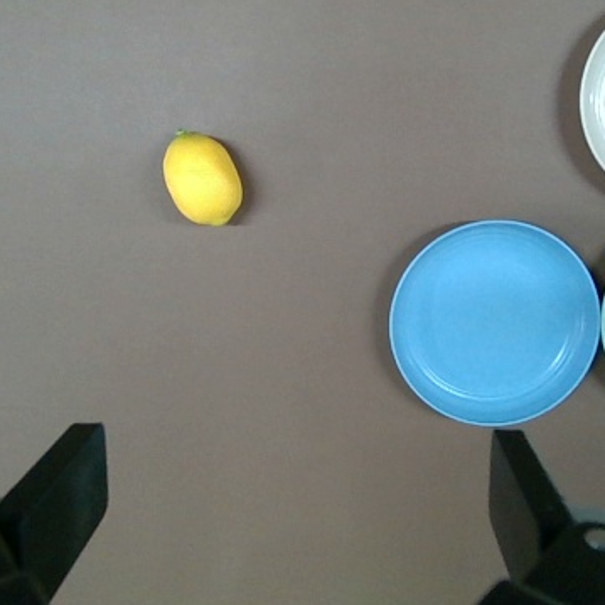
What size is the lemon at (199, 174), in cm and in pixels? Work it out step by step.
Actual span ≈ 8.7 cm
Edge pixels: (178, 132), (224, 223)
Apparent span = √((224 − 178)² + (223 − 132)²) = 102 px
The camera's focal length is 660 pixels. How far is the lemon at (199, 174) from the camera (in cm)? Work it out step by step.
Depth = focal length × actual span / apparent span = 660 × 8.7 / 102 = 56.3 cm
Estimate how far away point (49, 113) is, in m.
0.619
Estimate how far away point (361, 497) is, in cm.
65.6
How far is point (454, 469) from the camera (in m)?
0.652
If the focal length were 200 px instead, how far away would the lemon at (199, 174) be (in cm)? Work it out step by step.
Depth = focal length × actual span / apparent span = 200 × 8.7 / 102 = 17.1 cm
